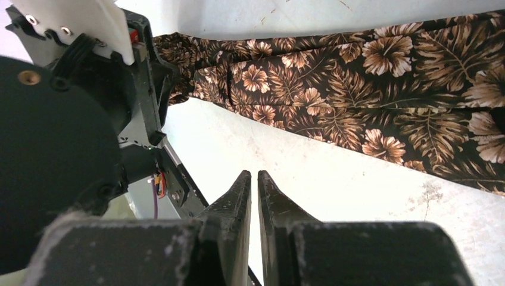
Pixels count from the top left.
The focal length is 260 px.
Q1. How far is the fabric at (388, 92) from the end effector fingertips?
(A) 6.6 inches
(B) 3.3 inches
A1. (B)

